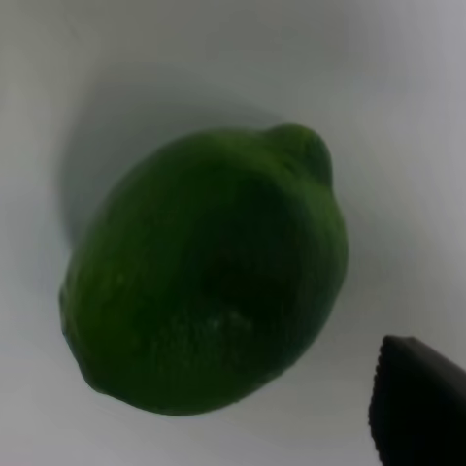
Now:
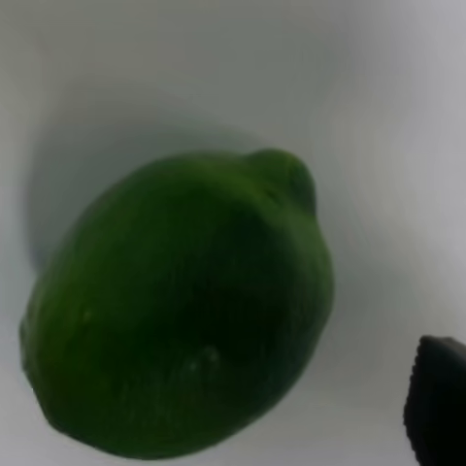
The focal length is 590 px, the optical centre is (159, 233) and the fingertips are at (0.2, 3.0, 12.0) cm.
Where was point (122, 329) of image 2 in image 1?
[150, 290]
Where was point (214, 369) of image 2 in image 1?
[235, 326]
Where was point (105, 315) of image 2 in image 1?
[136, 278]
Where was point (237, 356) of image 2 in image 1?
[253, 316]
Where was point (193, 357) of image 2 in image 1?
[216, 316]
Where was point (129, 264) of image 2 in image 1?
[156, 230]
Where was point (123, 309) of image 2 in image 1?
[151, 271]
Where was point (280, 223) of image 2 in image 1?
[296, 192]
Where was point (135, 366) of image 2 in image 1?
[162, 324]
